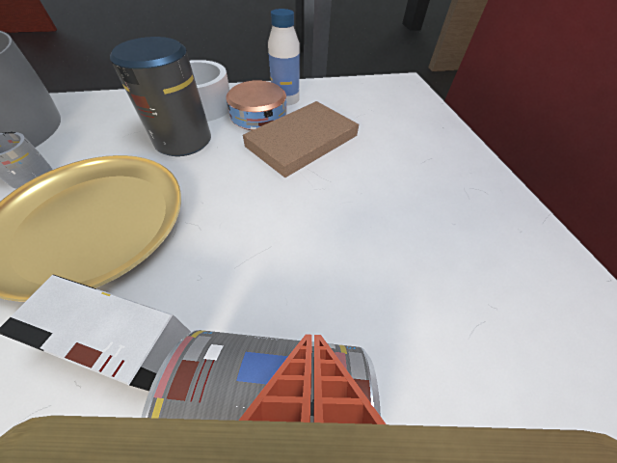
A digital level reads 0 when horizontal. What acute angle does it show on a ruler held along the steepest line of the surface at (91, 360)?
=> 0 degrees.
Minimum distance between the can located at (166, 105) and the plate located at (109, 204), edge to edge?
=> 28 millimeters.
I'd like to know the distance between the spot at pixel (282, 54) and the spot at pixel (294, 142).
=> 138 millimeters.
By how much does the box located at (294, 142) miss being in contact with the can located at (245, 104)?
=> 6 millimeters.
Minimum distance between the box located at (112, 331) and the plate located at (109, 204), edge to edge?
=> 7 millimeters.
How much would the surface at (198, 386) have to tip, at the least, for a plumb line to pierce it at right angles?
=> 5 degrees.
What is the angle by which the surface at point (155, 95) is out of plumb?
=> 0 degrees.
